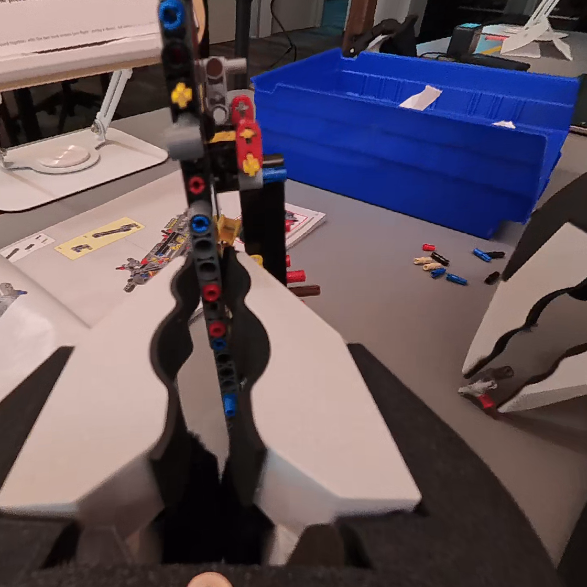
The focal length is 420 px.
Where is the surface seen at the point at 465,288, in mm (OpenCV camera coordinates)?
(134, -3, 378)

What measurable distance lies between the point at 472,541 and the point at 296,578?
1.08 inches

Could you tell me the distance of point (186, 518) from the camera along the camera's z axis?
19.8cm

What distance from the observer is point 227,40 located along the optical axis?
4.52 metres

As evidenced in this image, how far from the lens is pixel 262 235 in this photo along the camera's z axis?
0.14 m

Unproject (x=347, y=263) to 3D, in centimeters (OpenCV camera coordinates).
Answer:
(4.2, -2.6, 38.8)

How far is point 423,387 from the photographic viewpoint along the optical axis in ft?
0.95

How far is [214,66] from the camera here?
0.372ft

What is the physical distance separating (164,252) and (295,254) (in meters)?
0.12

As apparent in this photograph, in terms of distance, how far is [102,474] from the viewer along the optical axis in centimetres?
6.2

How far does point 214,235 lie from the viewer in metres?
0.12

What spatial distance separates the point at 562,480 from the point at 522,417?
0.04 m

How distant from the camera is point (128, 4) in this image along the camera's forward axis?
40.7 cm

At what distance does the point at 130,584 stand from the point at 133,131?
65.7 cm

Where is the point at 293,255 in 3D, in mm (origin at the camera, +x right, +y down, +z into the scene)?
(-4, -34, 391)

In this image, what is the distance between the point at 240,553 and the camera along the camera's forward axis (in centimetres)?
19.2
